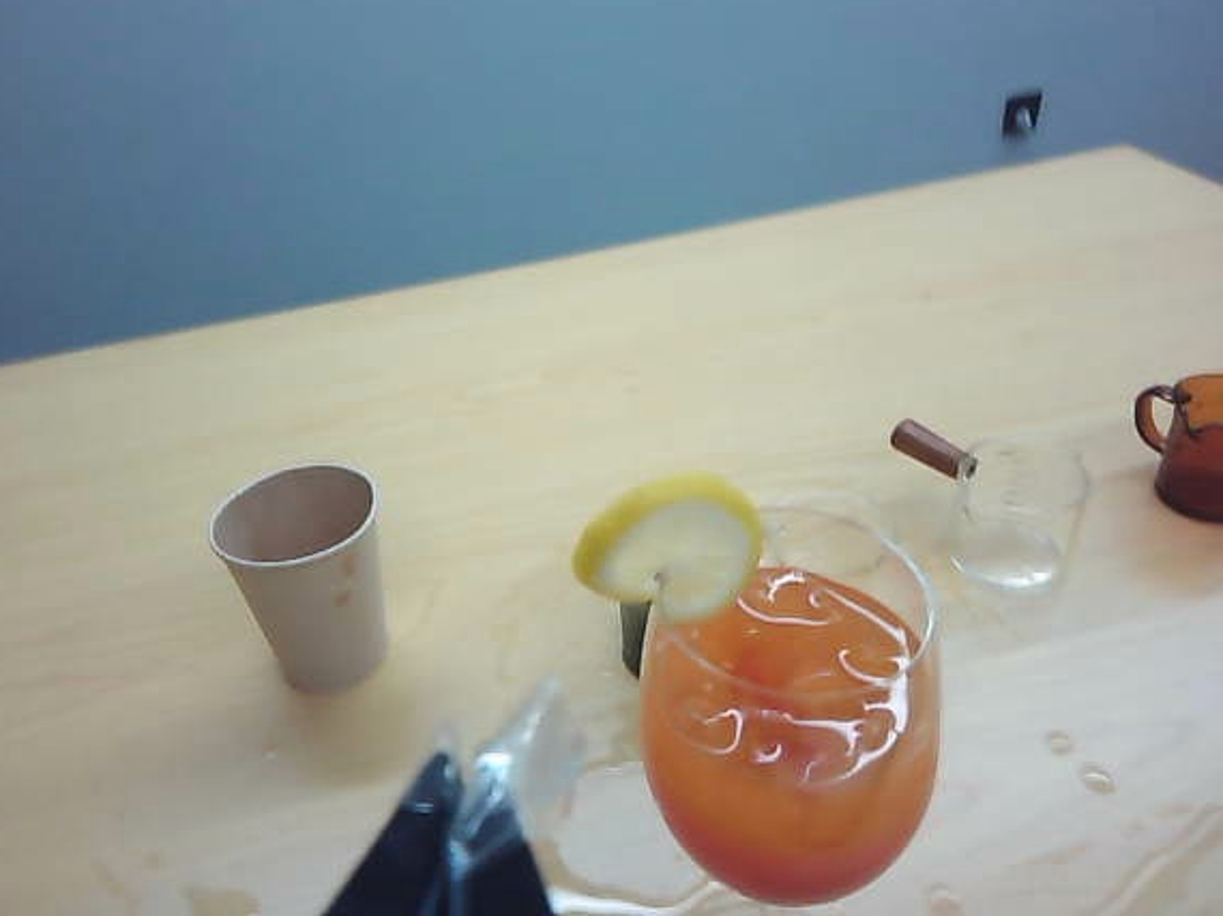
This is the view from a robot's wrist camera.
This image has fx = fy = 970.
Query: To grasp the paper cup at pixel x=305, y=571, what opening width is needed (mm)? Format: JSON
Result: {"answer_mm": 65}
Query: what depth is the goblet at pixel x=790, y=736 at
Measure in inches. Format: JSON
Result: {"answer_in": 8.9}
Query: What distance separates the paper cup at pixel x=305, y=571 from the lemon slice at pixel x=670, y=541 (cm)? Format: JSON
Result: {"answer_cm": 23.2}
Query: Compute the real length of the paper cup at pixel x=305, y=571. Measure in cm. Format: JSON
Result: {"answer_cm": 10.9}
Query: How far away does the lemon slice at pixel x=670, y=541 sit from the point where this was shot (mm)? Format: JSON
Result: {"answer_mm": 246}
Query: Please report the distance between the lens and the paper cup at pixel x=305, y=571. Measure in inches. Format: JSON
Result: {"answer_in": 16.8}
